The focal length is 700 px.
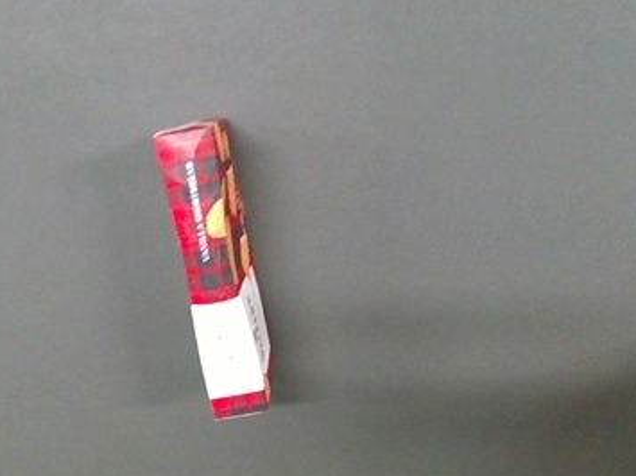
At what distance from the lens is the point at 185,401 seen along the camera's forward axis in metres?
0.603

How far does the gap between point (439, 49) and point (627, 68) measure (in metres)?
0.146

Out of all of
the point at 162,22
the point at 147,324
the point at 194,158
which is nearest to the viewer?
the point at 194,158

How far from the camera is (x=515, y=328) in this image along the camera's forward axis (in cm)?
60.5

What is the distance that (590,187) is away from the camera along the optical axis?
1.925 ft

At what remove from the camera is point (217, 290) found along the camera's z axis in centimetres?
47.7

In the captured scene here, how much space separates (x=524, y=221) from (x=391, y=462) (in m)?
0.241

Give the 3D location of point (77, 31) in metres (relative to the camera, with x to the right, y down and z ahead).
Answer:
(-0.190, -0.163, 0.541)

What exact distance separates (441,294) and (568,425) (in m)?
0.167

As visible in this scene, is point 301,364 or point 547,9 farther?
point 301,364

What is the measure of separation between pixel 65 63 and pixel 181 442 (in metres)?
0.341

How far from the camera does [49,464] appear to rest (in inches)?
23.93

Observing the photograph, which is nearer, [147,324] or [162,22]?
[162,22]

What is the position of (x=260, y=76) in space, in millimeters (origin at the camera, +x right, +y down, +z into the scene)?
(-47, -128, 556)

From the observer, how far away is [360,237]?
584 mm

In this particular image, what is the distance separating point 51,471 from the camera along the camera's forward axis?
0.609 metres

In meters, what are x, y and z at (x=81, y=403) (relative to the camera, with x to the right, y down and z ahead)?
(-0.212, 0.149, 0.598)

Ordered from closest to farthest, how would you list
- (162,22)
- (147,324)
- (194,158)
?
1. (194,158)
2. (162,22)
3. (147,324)

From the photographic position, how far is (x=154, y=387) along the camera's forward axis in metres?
0.599

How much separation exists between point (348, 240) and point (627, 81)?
0.248 meters

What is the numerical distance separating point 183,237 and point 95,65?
17.8 cm

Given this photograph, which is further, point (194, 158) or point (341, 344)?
point (341, 344)

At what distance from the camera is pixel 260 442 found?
61.3cm
